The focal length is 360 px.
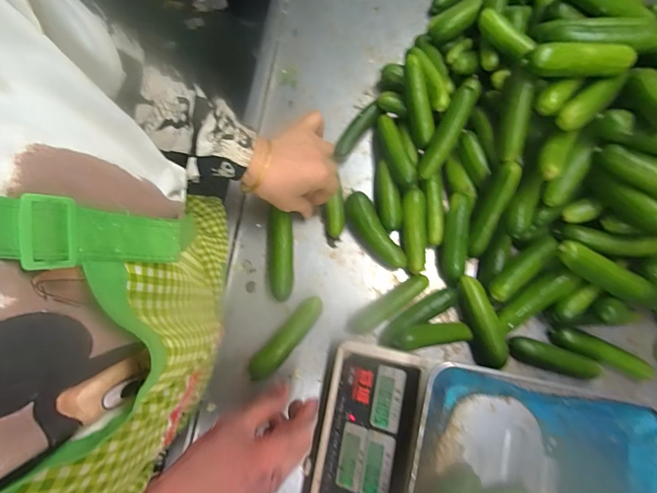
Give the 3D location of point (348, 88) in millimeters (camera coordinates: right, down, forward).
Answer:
(31, -243, 558)

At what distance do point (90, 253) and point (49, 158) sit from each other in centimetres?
4.5

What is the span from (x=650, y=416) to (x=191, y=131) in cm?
52.5

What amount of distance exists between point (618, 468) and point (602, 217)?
26.5 centimetres

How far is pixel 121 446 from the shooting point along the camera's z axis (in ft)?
0.683

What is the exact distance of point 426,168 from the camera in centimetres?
48.3

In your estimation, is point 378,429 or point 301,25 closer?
point 378,429

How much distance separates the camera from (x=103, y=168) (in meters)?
0.186

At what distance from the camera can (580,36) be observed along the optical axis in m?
0.402

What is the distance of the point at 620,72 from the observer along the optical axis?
0.399 metres

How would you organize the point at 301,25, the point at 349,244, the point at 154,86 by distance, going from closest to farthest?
1. the point at 154,86
2. the point at 349,244
3. the point at 301,25

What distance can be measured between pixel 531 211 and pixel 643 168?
0.355 feet

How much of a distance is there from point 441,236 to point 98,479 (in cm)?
41.8

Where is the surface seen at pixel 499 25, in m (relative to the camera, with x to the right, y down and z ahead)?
(0.215, -0.278, 0.456)

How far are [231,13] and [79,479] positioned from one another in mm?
1678

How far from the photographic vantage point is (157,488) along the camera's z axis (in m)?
0.301

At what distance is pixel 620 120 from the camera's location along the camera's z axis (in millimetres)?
383

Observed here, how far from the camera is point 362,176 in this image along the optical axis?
0.520 m

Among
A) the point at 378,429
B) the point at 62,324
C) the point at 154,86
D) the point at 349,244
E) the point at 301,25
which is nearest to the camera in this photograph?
the point at 62,324

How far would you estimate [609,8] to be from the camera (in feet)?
1.395

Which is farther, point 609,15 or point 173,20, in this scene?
point 173,20

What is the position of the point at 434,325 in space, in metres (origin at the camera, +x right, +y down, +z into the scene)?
(0.133, 0.099, 0.456)
